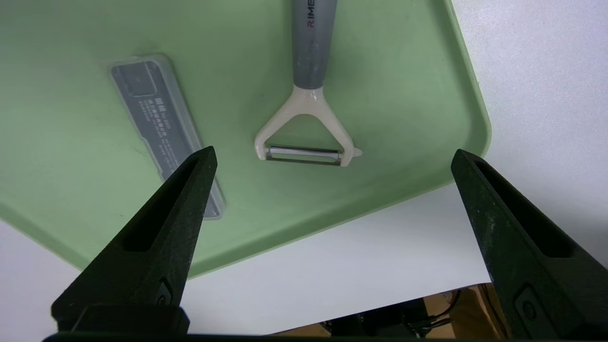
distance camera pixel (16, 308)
39.8 cm
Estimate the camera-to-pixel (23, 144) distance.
23.7 cm
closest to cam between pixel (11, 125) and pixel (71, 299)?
pixel (71, 299)
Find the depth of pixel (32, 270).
34.2 cm
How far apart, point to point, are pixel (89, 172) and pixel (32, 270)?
19.6 cm
